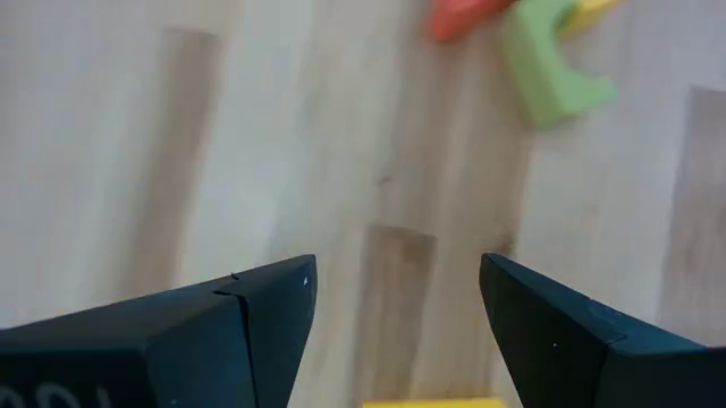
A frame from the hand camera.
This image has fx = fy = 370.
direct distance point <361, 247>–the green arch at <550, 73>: 13.0 cm
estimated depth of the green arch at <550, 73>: 18.2 cm
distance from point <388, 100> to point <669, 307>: 19.6 cm
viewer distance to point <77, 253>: 18.6 cm
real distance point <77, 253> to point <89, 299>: 2.4 cm
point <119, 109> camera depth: 19.1 cm
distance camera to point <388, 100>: 20.0 cm
